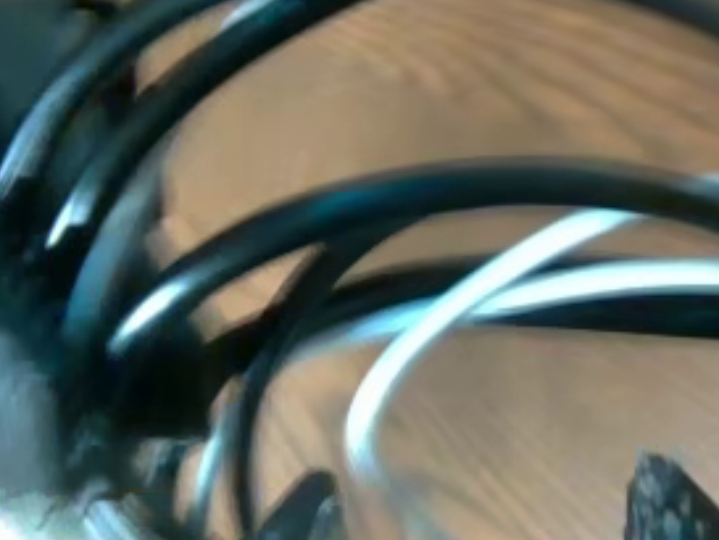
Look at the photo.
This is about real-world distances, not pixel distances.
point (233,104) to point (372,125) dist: 270 millimeters
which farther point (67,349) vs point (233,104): Point (233,104)
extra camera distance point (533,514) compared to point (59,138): 278 millimeters
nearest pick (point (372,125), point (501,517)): Point (501,517)
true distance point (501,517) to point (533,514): 22 millimeters
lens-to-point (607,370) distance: 360 millimeters
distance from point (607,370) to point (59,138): 297 millimeters
